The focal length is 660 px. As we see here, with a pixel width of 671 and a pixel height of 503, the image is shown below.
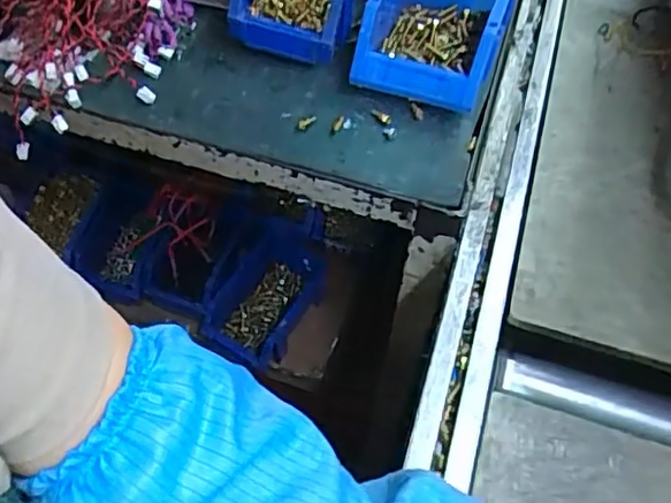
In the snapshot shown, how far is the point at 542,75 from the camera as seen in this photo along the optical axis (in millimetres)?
644

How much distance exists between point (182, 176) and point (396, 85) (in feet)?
1.43

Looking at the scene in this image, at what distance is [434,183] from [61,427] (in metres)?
0.36

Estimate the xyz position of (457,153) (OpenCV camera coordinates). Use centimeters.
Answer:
(10.1, -8.3, 55.4)

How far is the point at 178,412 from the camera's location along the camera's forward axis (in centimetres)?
26.2

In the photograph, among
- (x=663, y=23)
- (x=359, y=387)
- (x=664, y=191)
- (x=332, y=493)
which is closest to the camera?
(x=332, y=493)

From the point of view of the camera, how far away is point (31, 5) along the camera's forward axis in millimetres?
600

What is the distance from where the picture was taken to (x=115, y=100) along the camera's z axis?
1.810ft

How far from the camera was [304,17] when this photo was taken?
0.56 meters

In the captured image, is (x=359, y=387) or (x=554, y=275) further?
(x=359, y=387)

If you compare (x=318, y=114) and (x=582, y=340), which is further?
(x=318, y=114)

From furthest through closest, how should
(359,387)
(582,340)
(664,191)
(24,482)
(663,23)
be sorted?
1. (359,387)
2. (663,23)
3. (664,191)
4. (582,340)
5. (24,482)

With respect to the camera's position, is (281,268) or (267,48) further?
(281,268)

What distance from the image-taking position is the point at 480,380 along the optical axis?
1.515ft

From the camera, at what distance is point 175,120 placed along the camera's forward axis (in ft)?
1.81

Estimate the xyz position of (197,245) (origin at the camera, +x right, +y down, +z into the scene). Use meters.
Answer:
(-0.194, -0.009, 0.911)

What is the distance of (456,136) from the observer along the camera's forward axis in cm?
55.8

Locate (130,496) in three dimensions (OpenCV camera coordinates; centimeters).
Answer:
(-7.6, 9.0, 24.5)

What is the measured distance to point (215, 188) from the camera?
2.984 feet

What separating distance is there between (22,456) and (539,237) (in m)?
0.40

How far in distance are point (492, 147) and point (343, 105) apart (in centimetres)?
13.4

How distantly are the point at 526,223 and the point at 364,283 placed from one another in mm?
403

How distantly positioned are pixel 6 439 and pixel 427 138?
0.41 metres
